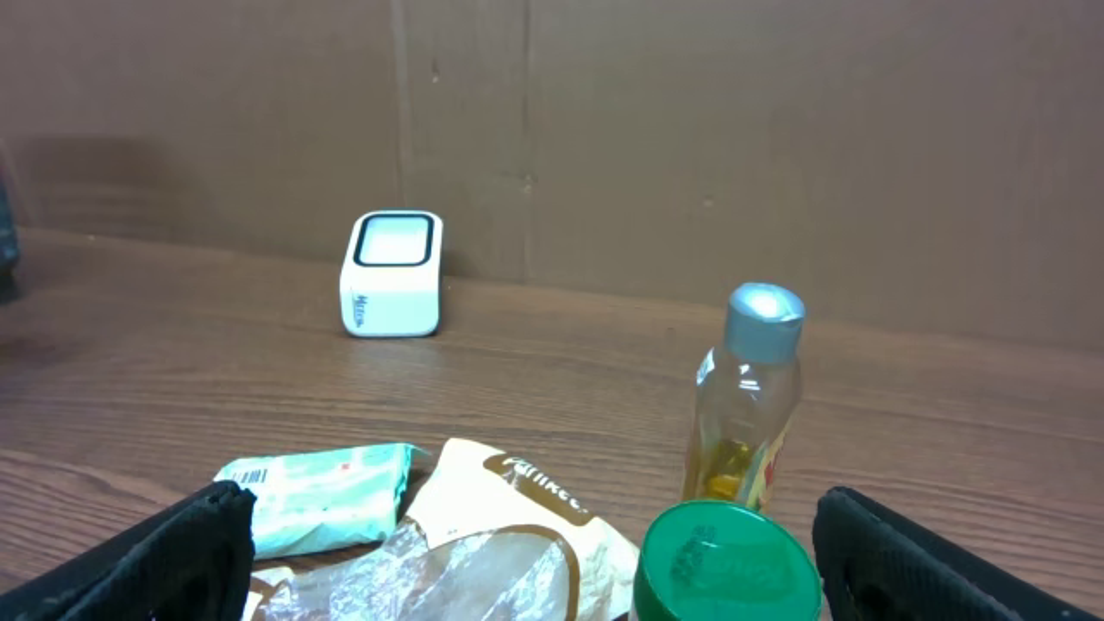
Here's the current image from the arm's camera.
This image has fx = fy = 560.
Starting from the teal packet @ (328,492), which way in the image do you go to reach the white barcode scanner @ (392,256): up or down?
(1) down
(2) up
2
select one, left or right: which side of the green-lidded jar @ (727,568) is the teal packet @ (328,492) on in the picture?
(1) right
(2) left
2
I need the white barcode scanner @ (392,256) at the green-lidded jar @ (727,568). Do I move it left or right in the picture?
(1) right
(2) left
1
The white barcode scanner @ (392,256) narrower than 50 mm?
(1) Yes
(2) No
2
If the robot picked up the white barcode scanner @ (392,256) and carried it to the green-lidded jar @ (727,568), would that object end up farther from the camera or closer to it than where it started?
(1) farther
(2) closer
2
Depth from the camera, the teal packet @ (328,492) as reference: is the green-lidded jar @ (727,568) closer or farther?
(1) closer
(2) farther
1
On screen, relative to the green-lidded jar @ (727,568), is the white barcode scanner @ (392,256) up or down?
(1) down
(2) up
2
